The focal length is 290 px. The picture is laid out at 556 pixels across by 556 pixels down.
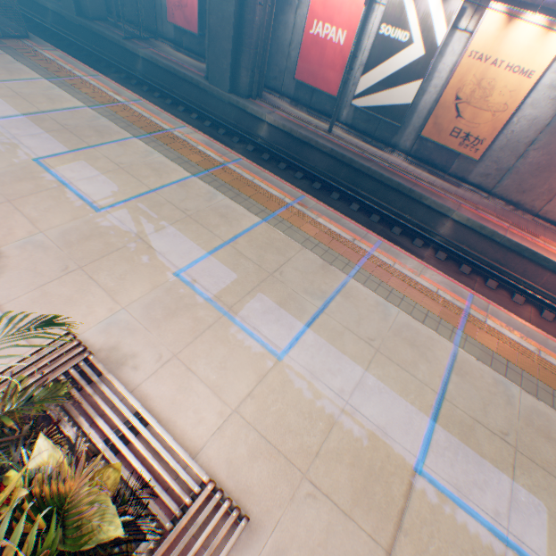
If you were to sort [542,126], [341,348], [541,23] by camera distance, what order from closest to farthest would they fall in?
[341,348] → [541,23] → [542,126]

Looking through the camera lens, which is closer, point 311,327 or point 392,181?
point 311,327

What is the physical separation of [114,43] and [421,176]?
20.6 meters

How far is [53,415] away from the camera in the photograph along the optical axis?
3548 millimetres

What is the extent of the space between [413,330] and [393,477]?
3.31m

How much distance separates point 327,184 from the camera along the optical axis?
13123 mm

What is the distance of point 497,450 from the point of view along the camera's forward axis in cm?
536

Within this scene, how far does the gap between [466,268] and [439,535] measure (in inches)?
369

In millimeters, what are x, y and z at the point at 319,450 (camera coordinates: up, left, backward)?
(-2874, -685, -4733)

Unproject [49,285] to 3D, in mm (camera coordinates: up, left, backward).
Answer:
(-146, 4609, -5739)

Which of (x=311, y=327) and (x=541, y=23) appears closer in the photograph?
(x=311, y=327)

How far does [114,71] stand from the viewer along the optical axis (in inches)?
683

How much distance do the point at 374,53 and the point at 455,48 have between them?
308 cm

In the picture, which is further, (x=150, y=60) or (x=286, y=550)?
(x=150, y=60)

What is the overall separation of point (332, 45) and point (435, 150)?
22.1ft

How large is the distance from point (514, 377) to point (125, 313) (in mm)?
8716

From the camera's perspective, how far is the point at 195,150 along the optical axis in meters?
10.6

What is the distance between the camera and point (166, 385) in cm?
492

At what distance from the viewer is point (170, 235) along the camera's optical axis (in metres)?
7.39

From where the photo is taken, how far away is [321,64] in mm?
13822

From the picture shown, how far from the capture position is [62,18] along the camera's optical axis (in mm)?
20280

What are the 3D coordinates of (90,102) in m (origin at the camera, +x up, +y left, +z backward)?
(7.06, 7.53, -11.52)

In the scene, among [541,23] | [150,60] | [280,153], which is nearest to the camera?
[541,23]
